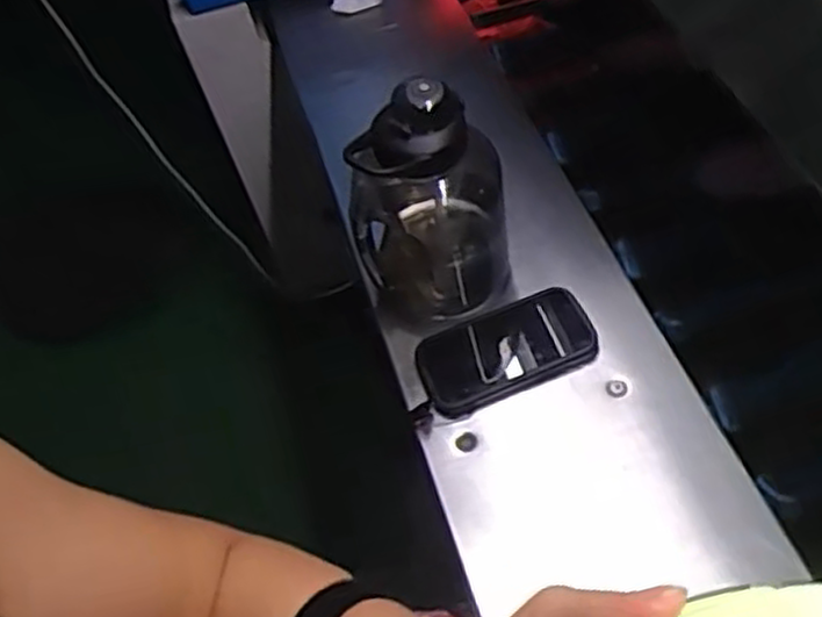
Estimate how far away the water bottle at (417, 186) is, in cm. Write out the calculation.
Opposite edges: (414, 77), (436, 324)
True span ≈ 21.8 cm
Span in the image = sqrt((436 - 414)^2 + (324 - 77)^2) = 248 px
Focal length ≈ 830 px
Depth = focal length * true span / span in the image = 830 * 21.8 / 248 = 73.0 cm
